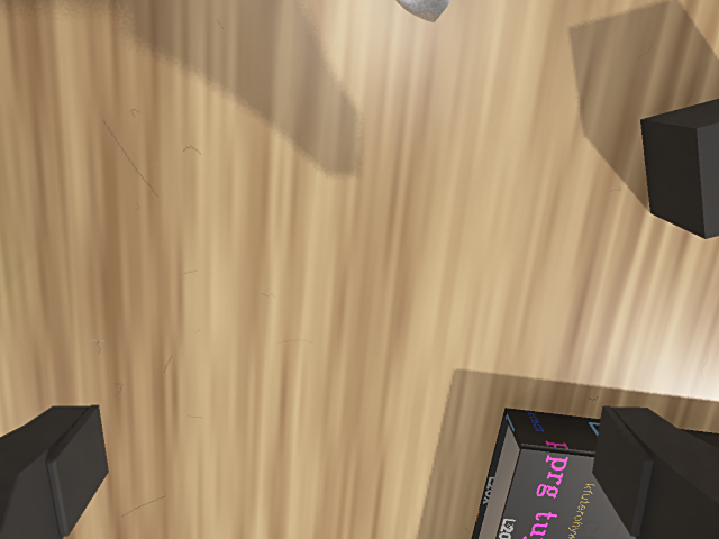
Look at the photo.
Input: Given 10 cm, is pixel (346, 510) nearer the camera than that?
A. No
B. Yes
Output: A
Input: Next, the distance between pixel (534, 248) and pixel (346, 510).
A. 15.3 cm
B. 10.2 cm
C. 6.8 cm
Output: B
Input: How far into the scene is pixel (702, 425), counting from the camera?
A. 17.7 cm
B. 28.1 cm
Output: A
